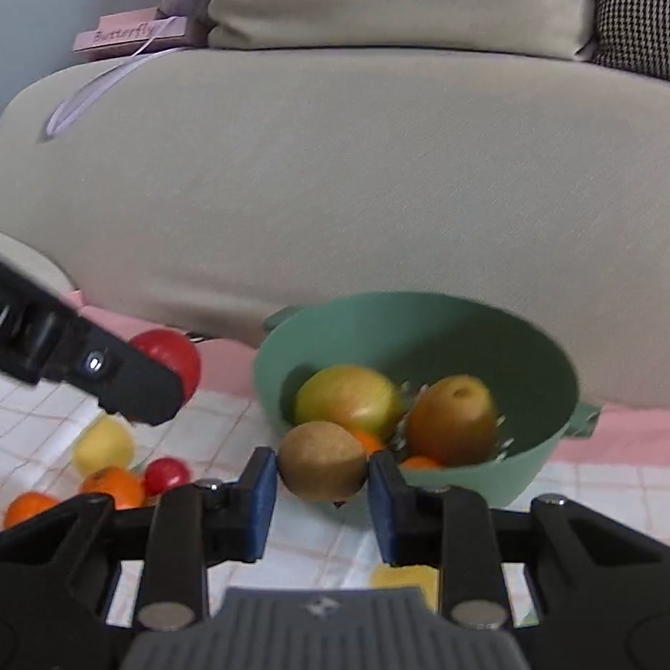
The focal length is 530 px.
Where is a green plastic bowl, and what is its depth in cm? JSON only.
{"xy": [416, 337], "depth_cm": 39.9}
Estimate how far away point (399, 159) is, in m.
0.442
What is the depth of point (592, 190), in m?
0.397
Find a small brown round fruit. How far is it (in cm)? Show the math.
Location: (322, 462)
Edge pixels: (322, 421), (322, 500)
Size in the image = 500 − 421 = 79 px
Physical size ≈ 2.2 cm
Distance from the camera = focal length × physical size ÷ size in the image = 530 × 2.2 ÷ 79 = 14.8 cm
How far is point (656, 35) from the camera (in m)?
0.375
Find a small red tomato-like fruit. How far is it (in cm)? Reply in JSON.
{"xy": [163, 468], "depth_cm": 31.1}
